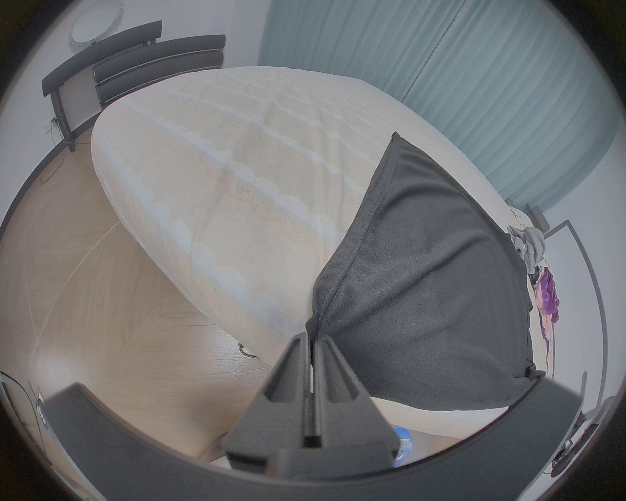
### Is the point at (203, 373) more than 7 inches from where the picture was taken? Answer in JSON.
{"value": true}

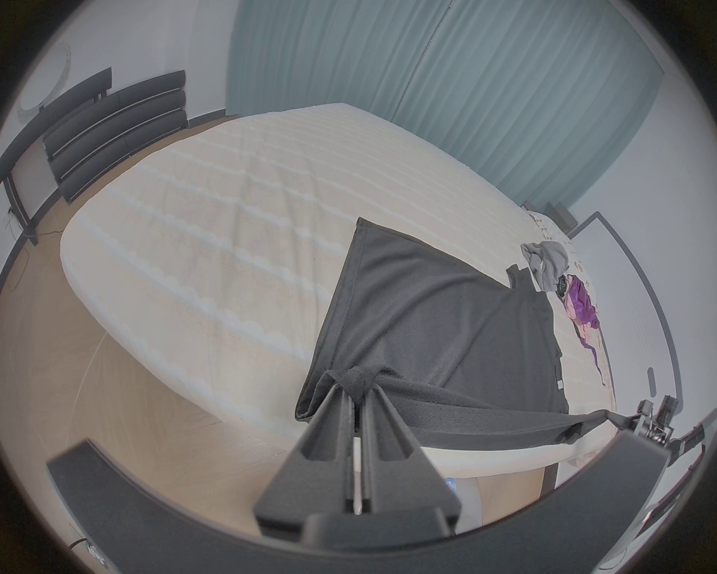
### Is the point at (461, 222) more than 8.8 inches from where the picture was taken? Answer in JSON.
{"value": true}

